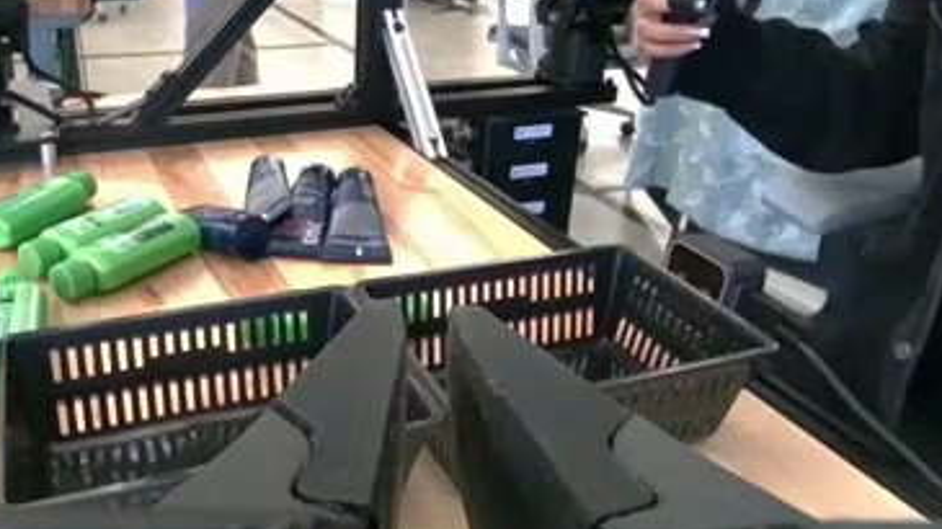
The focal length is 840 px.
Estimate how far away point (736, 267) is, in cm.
48.7
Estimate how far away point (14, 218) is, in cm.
64.8
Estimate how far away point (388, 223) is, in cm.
70.9
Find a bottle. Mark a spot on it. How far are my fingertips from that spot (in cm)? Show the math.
Where the fingertips would meet: at (431, 357), depth ≈ 11.0 cm
Bottle: at (109, 220), depth ≈ 61.4 cm
Forward = object depth − fingertip depth = 61.4 − 11.0 = 50.4 cm
Right of the fingertips ≈ -18.9 cm
Down from the fingertips ≈ -1.2 cm
Straight-line distance = √(forward² + right² + down²) = √(50.4² + (-18.9)² + (-1.2)²) = 53.8 cm
